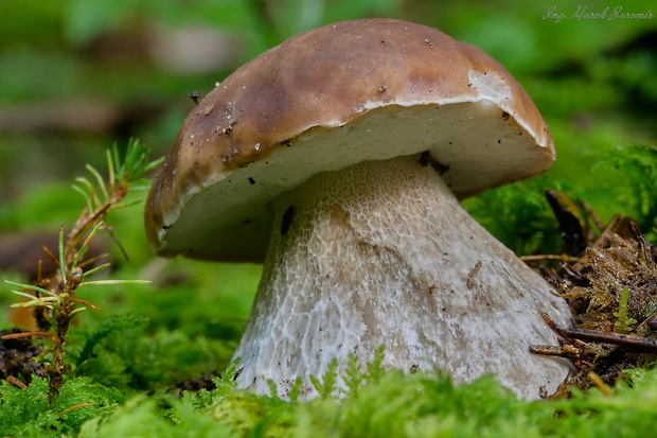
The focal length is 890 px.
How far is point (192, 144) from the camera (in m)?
0.225
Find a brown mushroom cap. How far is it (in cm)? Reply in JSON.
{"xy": [339, 130], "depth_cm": 21.3}
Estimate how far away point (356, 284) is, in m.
0.235
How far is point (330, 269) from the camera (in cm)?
24.0
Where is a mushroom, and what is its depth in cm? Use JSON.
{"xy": [365, 207], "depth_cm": 24.7}
